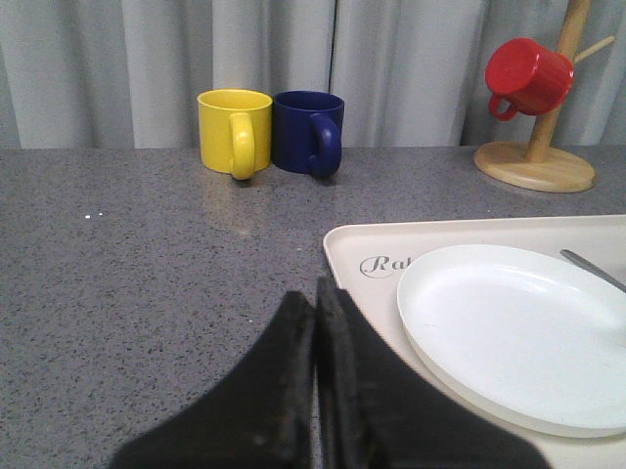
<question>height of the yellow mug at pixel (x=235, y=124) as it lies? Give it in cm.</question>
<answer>8.1 centimetres.</answer>
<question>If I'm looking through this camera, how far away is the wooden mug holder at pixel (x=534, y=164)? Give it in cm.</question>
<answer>62.7 centimetres.</answer>
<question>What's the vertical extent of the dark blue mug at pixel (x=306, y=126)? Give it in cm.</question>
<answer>8.1 centimetres.</answer>
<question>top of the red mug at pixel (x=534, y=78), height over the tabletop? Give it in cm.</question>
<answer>16.0 centimetres.</answer>
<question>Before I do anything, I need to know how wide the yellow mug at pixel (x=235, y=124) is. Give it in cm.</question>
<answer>8.4 centimetres.</answer>
